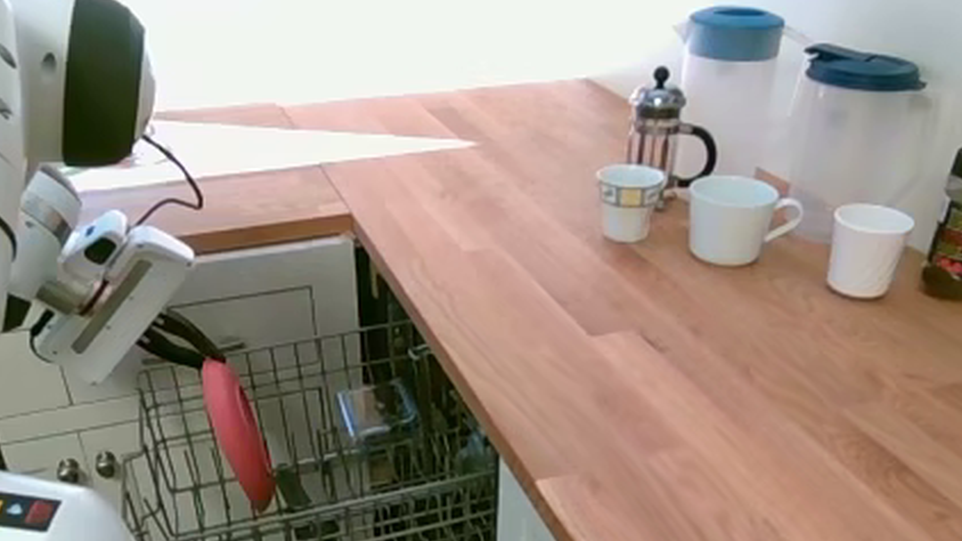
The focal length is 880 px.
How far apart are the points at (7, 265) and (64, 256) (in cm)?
12.1
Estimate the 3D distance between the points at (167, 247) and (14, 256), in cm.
17.9
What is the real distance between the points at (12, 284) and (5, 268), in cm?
1.6
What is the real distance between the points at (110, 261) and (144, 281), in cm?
4.4
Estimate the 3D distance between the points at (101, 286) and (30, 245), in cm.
14.0
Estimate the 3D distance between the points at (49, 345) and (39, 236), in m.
0.198
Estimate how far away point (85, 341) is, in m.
1.006
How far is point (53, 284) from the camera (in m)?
0.934
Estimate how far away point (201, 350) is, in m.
1.055
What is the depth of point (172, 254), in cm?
97.2
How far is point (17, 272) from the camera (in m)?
0.822
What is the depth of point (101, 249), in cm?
93.8
